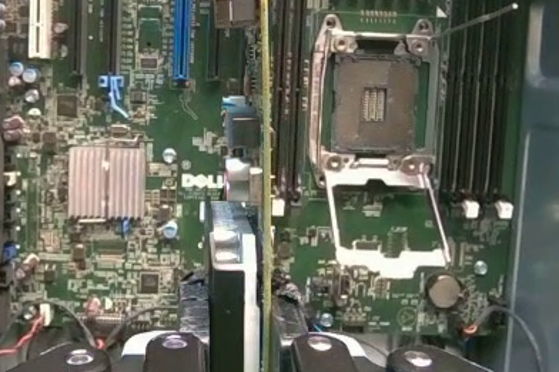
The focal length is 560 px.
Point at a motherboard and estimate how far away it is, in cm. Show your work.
Pixel: (130, 124)
Endpoints: (10, 73), (519, 83)
Span in the image = √((519 - 10)² + (83 - 73)²) = 509 px
Real span ≈ 30.3 cm
Distance from the camera = focal length × real span / span in the image = 560 × 30.3 / 509 = 33.3 cm
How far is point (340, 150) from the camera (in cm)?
33.6
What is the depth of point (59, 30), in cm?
32.5
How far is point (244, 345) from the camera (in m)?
0.130
